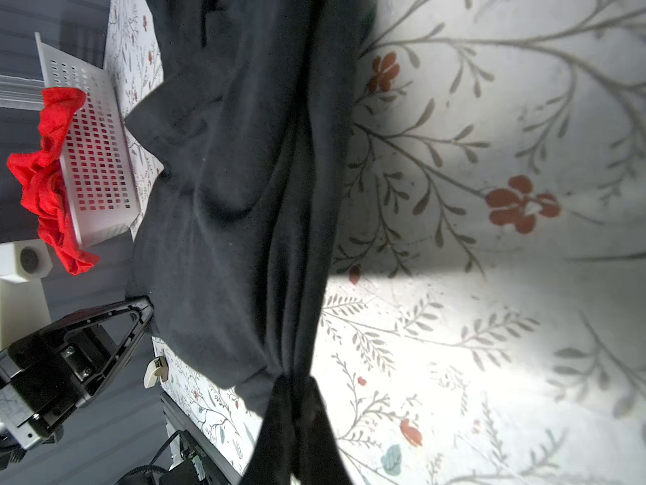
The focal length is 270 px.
Along the camera's viewing axis, the spot at pixel (331, 413) is 188 mm out.
The spot at pixel (108, 384) lies at roughly 199 mm from the camera.
The distance between the lens and the spot at pixel (185, 374) is 443 mm.
